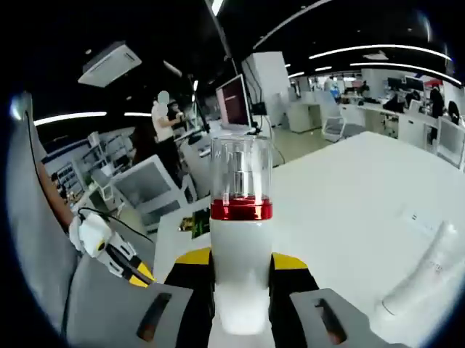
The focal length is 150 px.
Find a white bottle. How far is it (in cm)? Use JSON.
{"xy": [241, 215], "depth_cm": 8.2}
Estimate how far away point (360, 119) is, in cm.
166.2
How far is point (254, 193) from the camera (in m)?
0.085
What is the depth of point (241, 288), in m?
0.084
